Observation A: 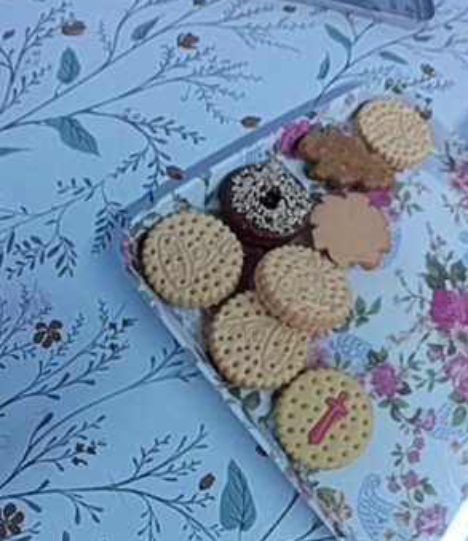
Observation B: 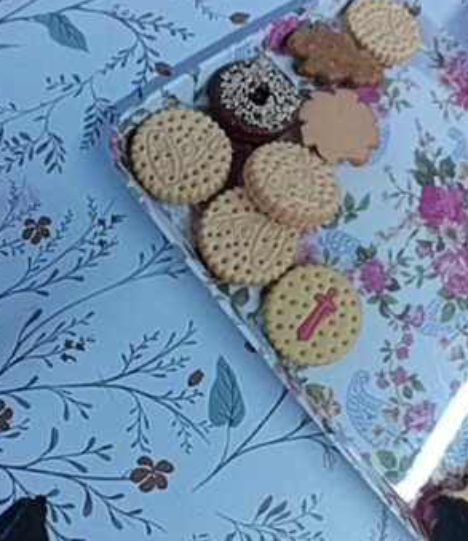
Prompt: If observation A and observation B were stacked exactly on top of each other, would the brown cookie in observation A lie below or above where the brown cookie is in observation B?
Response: below

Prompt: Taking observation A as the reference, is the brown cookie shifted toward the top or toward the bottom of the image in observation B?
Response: toward the top

